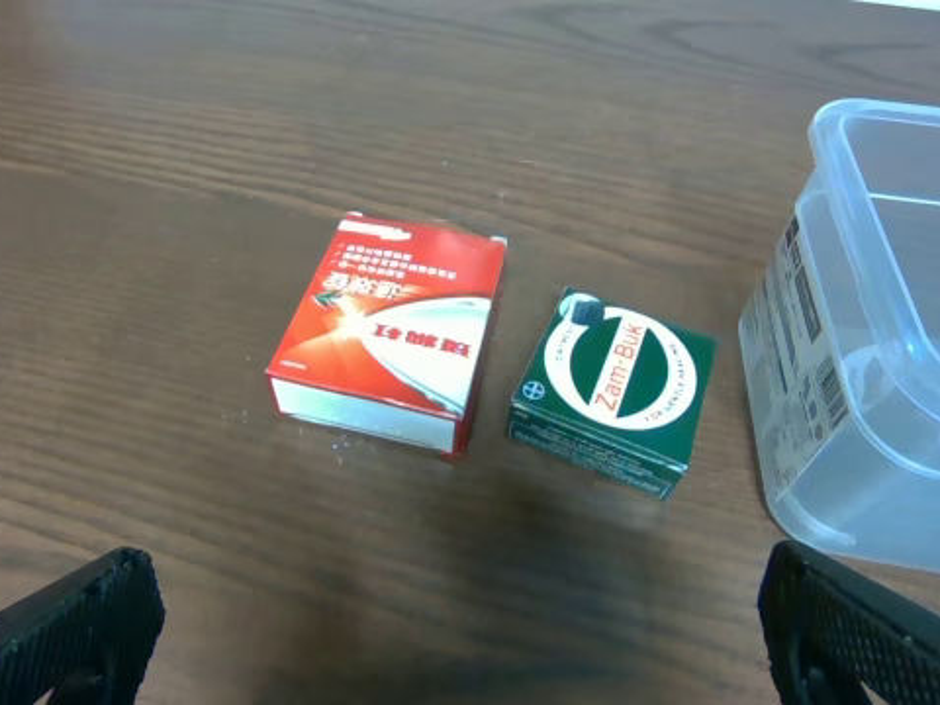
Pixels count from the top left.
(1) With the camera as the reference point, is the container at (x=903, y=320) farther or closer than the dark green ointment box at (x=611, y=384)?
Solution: closer
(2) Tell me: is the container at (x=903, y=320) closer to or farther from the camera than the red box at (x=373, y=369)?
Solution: closer
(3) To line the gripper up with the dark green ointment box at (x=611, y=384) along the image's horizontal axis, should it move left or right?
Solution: right
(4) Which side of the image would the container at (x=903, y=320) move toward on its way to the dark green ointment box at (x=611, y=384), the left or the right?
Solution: left
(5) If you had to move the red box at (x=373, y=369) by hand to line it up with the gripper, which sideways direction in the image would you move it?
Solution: right
